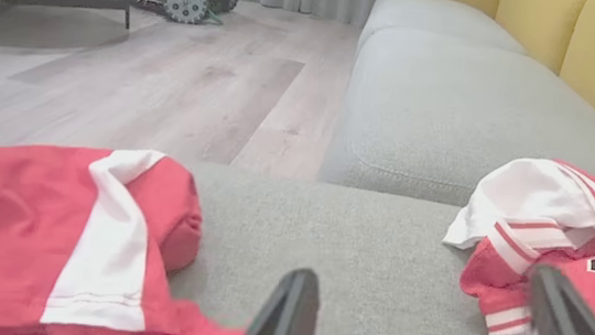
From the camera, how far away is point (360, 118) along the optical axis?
0.83 metres

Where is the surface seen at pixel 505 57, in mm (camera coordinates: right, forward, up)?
(559, 1428, 303)

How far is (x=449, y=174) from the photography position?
0.67 m

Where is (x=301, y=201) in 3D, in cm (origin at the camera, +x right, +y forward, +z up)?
(0.4, 47.7, -2.9)

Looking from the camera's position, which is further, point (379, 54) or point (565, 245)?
point (379, 54)

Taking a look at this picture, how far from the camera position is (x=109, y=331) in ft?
0.90

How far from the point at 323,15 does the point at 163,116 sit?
2.31 metres

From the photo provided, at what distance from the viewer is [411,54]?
4.083 ft

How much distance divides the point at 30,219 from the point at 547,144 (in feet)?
2.20

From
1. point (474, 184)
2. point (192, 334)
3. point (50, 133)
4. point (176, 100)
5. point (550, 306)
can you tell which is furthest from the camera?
point (176, 100)

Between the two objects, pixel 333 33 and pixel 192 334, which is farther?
pixel 333 33

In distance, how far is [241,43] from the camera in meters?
2.67

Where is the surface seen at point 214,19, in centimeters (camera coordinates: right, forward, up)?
(-40.0, 301.3, 74.5)

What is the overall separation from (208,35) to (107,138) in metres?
1.31

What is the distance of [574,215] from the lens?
13.13 inches

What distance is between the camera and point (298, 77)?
90.14 inches

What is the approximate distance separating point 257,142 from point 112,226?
1.27m

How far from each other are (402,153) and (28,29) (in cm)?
199.1

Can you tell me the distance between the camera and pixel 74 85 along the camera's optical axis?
5.899 ft

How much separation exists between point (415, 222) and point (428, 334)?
6.12 inches

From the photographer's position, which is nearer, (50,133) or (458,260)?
(458,260)

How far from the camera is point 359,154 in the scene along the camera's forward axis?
2.334 ft

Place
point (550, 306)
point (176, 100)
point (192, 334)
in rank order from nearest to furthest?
point (550, 306) → point (192, 334) → point (176, 100)
